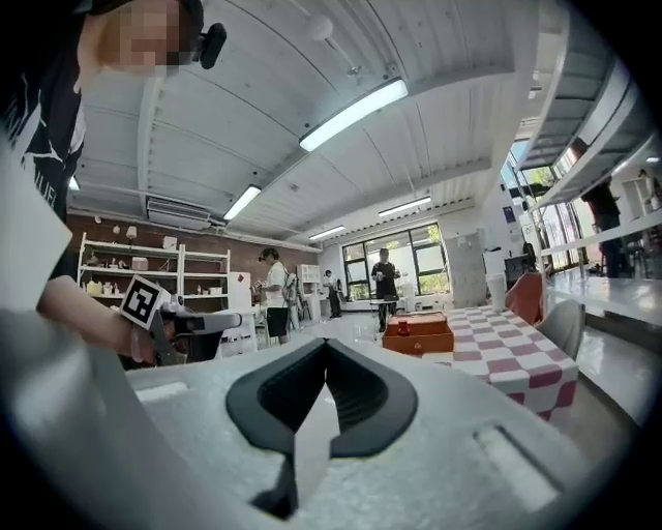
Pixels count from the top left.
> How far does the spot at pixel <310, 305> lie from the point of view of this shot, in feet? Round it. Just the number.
17
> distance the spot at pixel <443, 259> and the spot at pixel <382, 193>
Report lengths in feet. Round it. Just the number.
10
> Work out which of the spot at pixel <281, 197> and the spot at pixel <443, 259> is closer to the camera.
spot at pixel <281, 197>
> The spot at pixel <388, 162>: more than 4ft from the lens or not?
Yep
